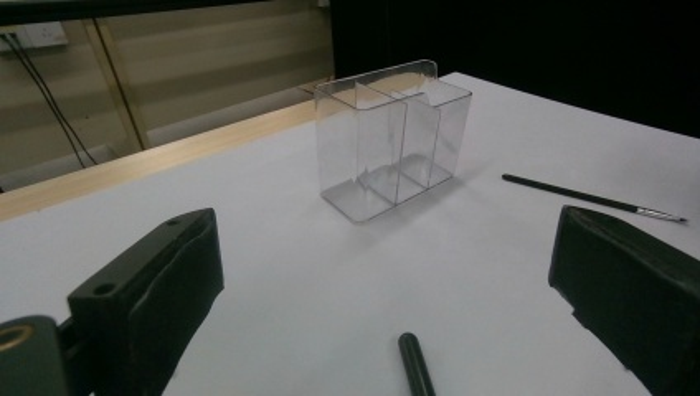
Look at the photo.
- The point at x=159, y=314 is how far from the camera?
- Close to 6.5 centimetres.
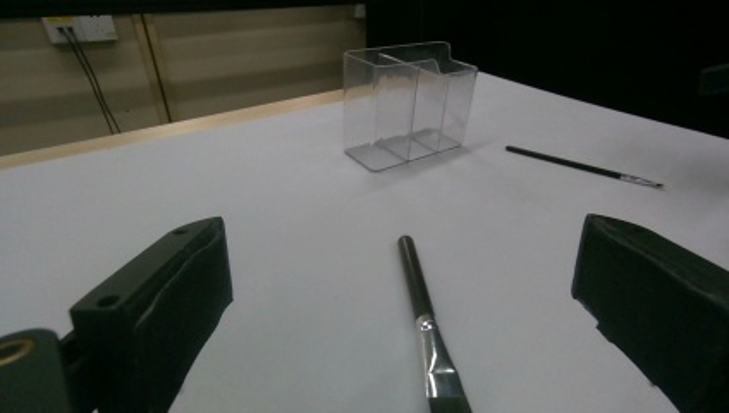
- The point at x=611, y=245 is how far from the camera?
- Close to 7.9 centimetres.
